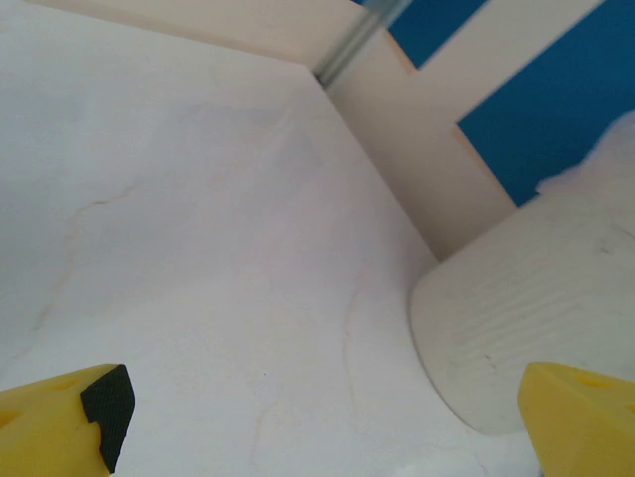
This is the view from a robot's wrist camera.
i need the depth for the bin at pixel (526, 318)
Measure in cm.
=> Roughly 37.4 centimeters from the viewpoint.
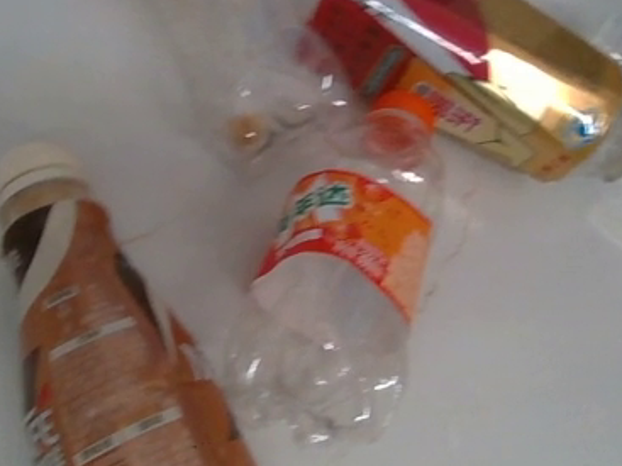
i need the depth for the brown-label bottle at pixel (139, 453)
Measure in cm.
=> Roughly 17.3 centimeters from the viewpoint.
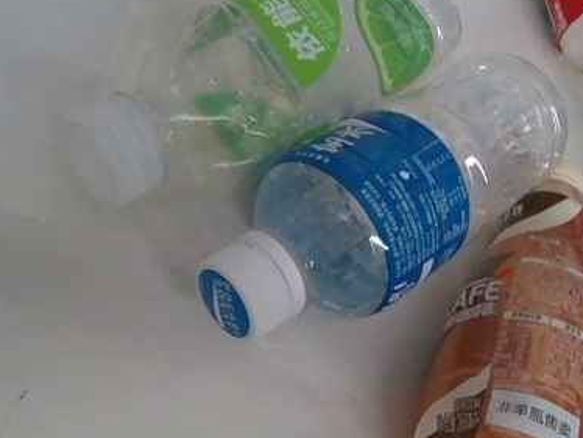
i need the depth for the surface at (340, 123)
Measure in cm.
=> Roughly 21.6 centimeters from the viewpoint.
